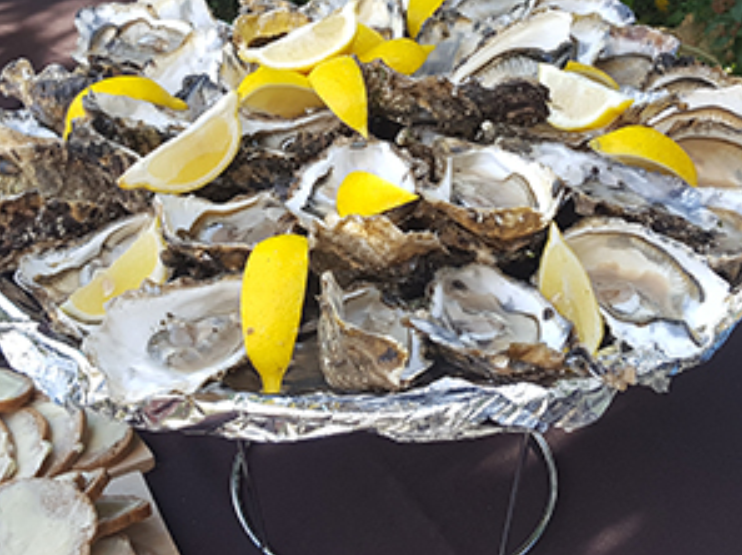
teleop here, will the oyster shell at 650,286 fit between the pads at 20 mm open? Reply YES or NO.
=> NO
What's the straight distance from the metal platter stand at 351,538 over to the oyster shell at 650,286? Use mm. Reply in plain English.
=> Best guess: 213 mm.
